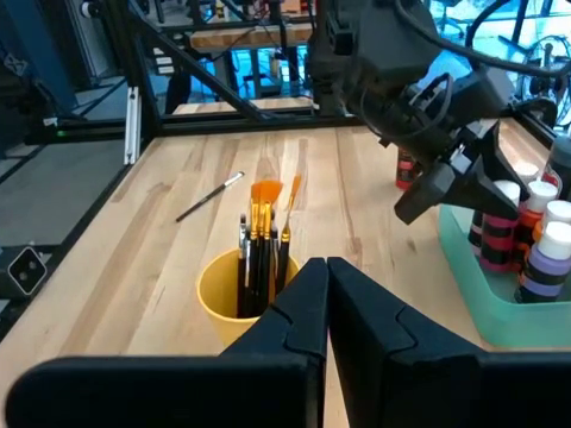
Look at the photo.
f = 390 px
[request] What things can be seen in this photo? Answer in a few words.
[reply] Paintbrushes, yellow cup, bottles, green tray, wooden table, robot arm
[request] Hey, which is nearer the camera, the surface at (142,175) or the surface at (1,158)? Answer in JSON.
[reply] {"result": "surface at (142,175)"}
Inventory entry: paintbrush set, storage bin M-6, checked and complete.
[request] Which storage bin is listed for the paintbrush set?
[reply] The paintbrush set is listed in storage bin M-6.
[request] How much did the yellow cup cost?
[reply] The photo doesn't show what the yellow cup cost, so I can't tell.
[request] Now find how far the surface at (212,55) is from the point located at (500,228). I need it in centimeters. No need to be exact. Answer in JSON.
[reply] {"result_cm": 160}
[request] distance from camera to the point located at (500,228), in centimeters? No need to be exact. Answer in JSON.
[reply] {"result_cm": 37}
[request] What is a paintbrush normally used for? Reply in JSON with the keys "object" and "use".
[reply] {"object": "paintbrush", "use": "applying paint to a surface"}
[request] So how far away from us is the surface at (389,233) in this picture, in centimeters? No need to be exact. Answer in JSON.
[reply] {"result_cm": 49}
